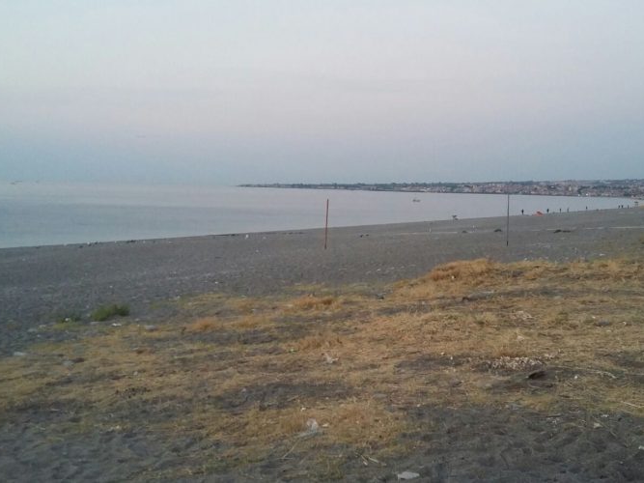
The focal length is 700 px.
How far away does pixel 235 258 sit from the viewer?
26.0 meters

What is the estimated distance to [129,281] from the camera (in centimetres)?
1957

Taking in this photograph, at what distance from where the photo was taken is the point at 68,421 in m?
6.44

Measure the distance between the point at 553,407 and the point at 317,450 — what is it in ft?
6.53

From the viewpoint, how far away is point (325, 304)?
39.1 ft

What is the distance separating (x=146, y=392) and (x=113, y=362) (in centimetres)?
169

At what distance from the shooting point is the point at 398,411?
5.75m

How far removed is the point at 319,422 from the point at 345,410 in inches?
11.2

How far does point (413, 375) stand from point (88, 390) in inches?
133

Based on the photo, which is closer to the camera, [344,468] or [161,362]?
[344,468]

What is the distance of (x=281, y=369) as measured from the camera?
7673 millimetres

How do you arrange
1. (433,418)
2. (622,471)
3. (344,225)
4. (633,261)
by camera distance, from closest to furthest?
(622,471) < (433,418) < (633,261) < (344,225)

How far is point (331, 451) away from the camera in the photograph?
5.02m

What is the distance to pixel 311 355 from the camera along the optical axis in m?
8.22

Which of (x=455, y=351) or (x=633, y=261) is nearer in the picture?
(x=455, y=351)

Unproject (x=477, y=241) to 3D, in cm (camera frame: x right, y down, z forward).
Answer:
(635, -2, 2826)

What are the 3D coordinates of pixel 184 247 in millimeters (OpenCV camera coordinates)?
(-6199, 286, 32166)

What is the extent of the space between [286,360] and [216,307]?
5.46 m

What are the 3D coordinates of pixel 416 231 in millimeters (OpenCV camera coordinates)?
(5507, -588, 40429)

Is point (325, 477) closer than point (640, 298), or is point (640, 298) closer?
point (325, 477)

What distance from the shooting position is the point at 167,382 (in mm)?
7522

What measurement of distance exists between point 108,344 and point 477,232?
2806 cm

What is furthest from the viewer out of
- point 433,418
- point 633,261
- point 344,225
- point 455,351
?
point 344,225
